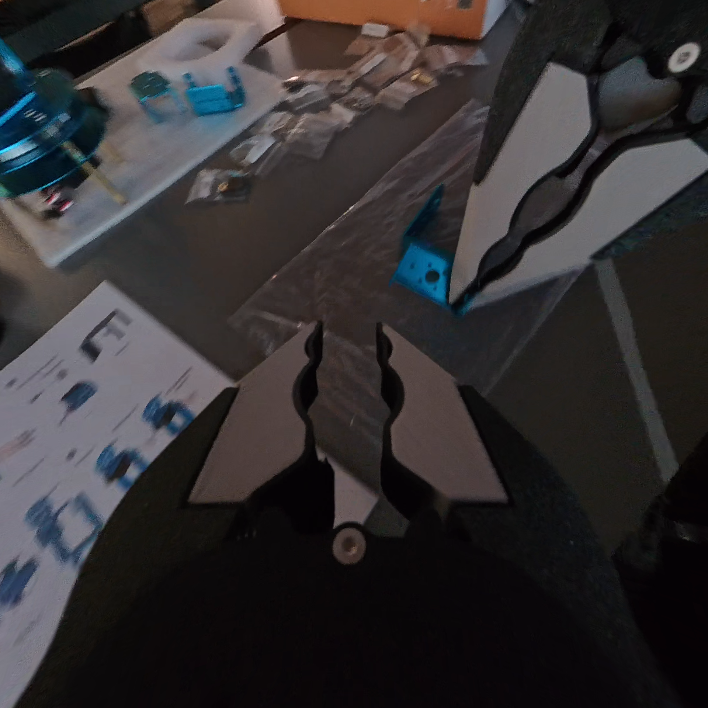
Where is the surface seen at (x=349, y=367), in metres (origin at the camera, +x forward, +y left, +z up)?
(0.198, 0.003, -0.009)

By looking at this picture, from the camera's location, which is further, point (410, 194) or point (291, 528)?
point (410, 194)

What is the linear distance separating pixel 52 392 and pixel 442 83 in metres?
0.445

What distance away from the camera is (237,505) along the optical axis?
0.062 meters

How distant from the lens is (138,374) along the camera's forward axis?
0.706 feet

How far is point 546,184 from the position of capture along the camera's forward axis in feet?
0.775

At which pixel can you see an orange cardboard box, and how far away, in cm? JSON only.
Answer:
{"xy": [383, 15], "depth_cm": 34.7}

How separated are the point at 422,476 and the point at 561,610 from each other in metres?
0.030

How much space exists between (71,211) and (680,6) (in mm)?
424

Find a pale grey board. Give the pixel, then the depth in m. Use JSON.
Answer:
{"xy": [160, 153], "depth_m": 0.312}

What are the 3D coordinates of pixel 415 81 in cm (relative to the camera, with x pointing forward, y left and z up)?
(30.8, -6.3, 28.2)

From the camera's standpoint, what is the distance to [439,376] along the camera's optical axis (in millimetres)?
99

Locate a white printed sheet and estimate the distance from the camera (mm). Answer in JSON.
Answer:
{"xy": [88, 433], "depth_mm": 201}

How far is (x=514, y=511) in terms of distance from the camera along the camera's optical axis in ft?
0.200

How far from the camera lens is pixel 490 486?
65 mm

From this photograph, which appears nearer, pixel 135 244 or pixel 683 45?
pixel 683 45

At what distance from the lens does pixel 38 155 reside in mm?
224

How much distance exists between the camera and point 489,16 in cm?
31.5

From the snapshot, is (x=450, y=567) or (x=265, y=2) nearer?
(x=450, y=567)

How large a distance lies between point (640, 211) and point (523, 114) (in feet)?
0.182
